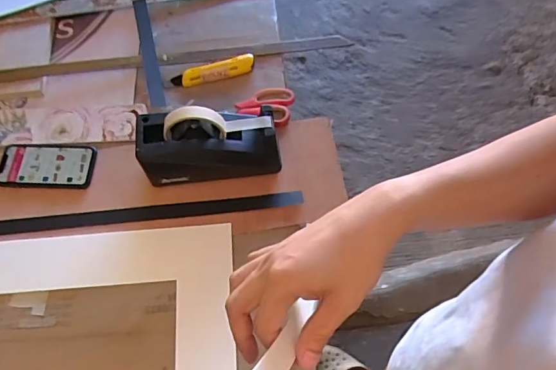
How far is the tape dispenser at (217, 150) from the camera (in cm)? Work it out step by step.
Edges: (135, 149), (277, 135)
Real span ≈ 20.8 cm
Apparent span = √((277 - 135)² + (149 - 135)²) = 143 px
Focal length ≈ 460 px
Distance = focal length × real span / apparent span = 460 × 20.8 / 143 = 66.9 cm
